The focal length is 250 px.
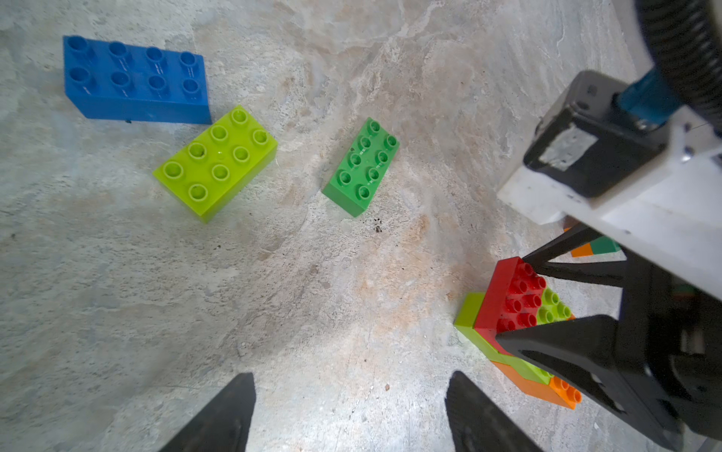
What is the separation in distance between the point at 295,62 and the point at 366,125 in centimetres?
7.3

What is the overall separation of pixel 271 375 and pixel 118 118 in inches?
6.37

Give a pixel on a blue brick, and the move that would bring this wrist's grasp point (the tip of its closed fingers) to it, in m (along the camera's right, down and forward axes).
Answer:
[135, 81], offset (-0.114, -0.128, 0.038)

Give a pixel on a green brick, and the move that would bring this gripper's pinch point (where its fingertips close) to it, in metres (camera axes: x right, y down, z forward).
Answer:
(361, 167), offset (0.007, -0.096, 0.082)

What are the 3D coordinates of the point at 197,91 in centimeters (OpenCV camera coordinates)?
(-8.6, -7.6, 14.2)

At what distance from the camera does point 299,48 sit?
0.20 metres

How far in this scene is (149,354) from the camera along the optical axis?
0.13m

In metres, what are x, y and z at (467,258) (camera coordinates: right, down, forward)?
(0.102, 0.018, 0.221)

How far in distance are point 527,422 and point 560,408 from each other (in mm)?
47

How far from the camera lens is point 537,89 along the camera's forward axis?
0.31 meters

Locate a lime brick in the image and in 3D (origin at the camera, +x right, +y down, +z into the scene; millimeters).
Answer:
[215,163], at (-76, -38, 141)

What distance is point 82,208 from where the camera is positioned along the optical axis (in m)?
0.13

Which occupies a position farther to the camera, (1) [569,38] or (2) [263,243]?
(1) [569,38]

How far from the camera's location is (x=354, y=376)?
0.547 ft

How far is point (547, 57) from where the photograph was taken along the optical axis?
1.106ft

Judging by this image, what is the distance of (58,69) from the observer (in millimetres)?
137

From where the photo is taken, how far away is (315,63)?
0.20 m

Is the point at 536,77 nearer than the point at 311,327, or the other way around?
the point at 311,327

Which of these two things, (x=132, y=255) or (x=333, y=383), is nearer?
(x=132, y=255)

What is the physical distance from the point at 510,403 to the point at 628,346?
0.13 metres
